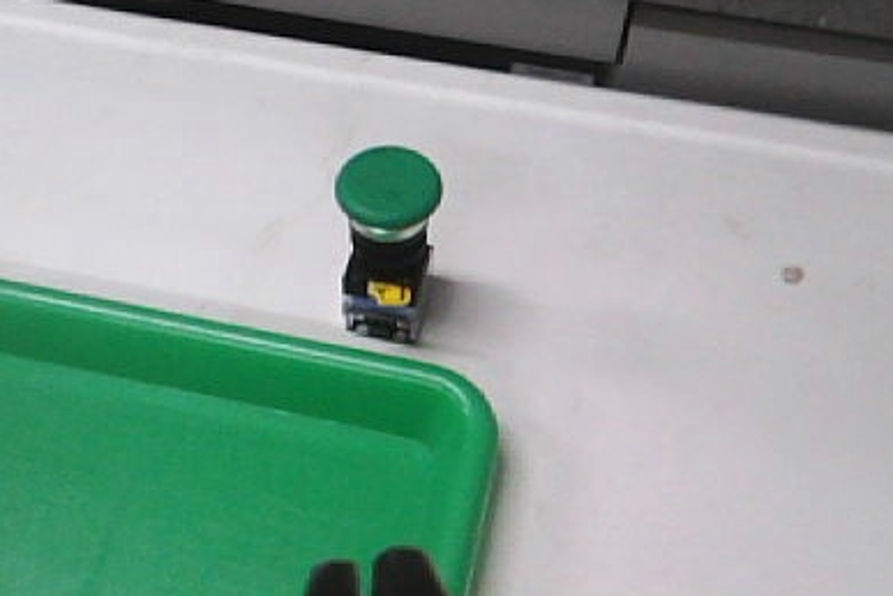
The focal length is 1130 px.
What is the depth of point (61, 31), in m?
0.568
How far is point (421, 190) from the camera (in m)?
0.399
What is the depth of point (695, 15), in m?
0.507
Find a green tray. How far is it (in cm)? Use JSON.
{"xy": [26, 544], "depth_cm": 40.6}
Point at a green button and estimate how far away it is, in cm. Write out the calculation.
Location: (391, 188)
Edges: (335, 188), (441, 188)
Size in pixels = 441 − 335 = 106 px
Physical size ≈ 3.7 cm
Depth = focal length × physical size ÷ size in pixels = 1130 × 3.7 ÷ 106 = 39.4 cm
